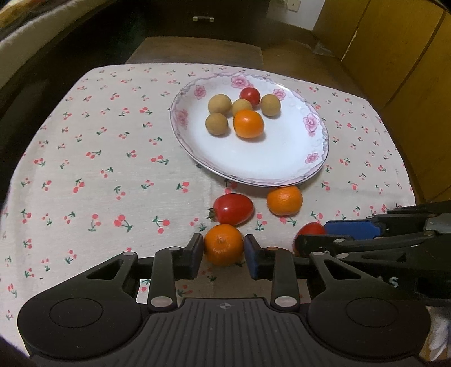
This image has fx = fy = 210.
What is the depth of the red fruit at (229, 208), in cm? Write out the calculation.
Real size ≈ 3.7 cm
Edges: (213, 206), (253, 212)
Size in pixels = √((253 − 213)² + (212 − 206)²) = 40 px
Depth = focal length × real size ÷ size in pixels = 210 × 3.7 ÷ 40 = 19.4 cm
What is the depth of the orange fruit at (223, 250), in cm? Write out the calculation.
Real size ≈ 3.1 cm
Edges: (223, 224), (223, 266)
Size in pixels = 266 − 224 = 42 px
Depth = focal length × real size ÷ size in pixels = 210 × 3.1 ÷ 42 = 15.5 cm
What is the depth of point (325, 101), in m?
0.321
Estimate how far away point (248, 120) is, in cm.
22.0
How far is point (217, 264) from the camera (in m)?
0.150
